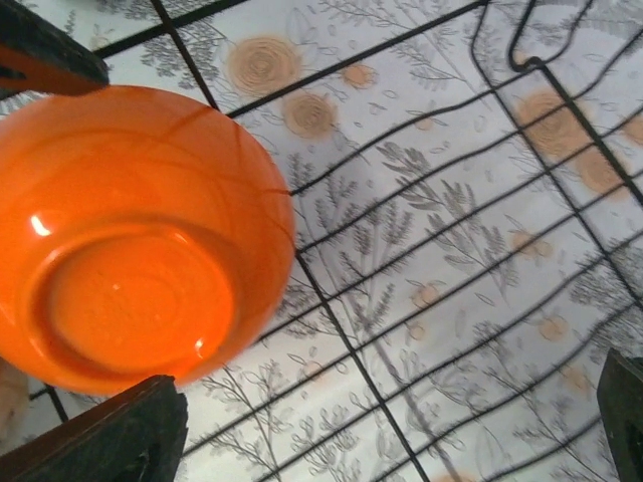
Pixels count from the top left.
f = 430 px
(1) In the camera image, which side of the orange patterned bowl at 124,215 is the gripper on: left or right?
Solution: right
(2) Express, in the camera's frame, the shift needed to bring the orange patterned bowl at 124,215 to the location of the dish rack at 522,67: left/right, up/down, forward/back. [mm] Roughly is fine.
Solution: right by 156 mm, up by 100 mm and forward by 147 mm
